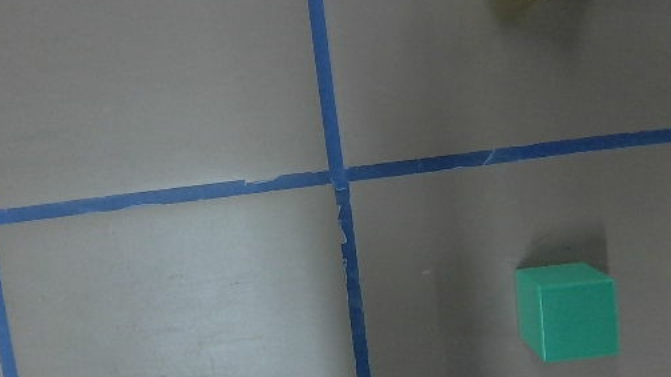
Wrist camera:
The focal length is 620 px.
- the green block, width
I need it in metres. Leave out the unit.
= 0.062
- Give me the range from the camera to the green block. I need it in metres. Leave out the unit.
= 0.387
